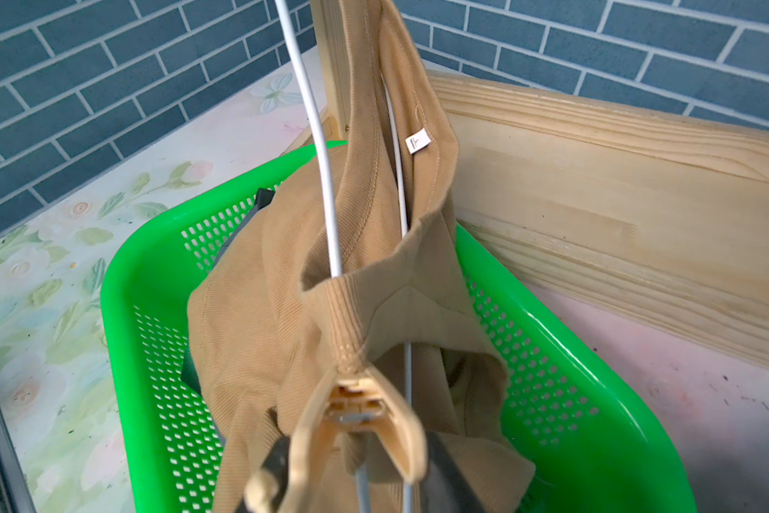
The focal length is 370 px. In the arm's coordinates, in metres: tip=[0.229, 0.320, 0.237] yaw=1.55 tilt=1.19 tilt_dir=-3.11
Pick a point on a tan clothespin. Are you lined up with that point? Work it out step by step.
Tan clothespin: pixel (337, 409)
Spot straight below the gripper: (350, 449)
Offset right in the image ~ -0.003 m
Offset up in the image ~ 0.008 m
Image right, in the arm's axes = (cos(yaw), sin(yaw)) = (cos(1.55), sin(1.55)) = (0.021, 1.000)
Image up, in the arm's axes = (-sin(yaw), cos(yaw)) = (-1.000, 0.021)
Move = offset right * image right + offset up * image up = -0.003 * (0.021, 1.000) + 0.008 * (-1.000, 0.021) = (-0.008, -0.003) m
New position = tip + move = (0.229, 0.320) + (-0.008, -0.003) = (0.221, 0.317) m
Length of the move = sqrt((-0.008)**2 + (-0.003)**2) = 0.009 m
Lined up (within 0.02 m)? 0.009 < 0.02, so yes
